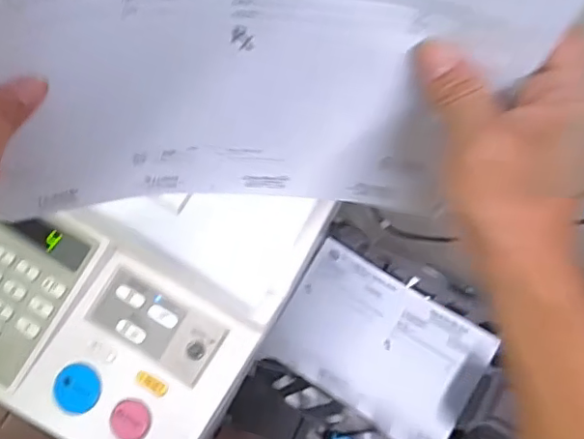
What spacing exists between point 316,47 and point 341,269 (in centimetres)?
60.7

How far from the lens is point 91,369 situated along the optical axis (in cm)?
38.7

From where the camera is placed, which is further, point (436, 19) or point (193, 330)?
point (193, 330)

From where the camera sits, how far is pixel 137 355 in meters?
0.395

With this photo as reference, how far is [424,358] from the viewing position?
84.5cm

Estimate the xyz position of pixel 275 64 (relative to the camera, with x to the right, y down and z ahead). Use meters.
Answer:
(-0.010, -0.083, 0.297)

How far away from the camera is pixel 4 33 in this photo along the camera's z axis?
0.768 ft

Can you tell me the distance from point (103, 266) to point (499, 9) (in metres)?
0.305

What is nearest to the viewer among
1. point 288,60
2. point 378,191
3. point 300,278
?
point 288,60

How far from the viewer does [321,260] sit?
854 mm

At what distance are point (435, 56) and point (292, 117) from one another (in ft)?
0.285

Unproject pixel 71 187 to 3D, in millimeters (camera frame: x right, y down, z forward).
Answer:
(-143, -21, 339)

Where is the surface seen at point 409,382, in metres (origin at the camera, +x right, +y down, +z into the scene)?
(0.160, 0.231, 0.847)

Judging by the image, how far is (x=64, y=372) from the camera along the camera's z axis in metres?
0.382

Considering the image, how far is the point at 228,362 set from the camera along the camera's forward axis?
0.399m

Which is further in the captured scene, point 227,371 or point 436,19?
point 227,371

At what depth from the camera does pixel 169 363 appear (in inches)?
15.63

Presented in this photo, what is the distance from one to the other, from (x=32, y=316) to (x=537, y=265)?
32.6 cm

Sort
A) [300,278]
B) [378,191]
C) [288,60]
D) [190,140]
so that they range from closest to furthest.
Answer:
[288,60] → [190,140] → [378,191] → [300,278]

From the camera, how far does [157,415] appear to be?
15.04 inches

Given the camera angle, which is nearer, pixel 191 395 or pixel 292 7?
pixel 292 7

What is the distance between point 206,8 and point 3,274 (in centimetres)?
26.5

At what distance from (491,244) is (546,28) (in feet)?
0.309
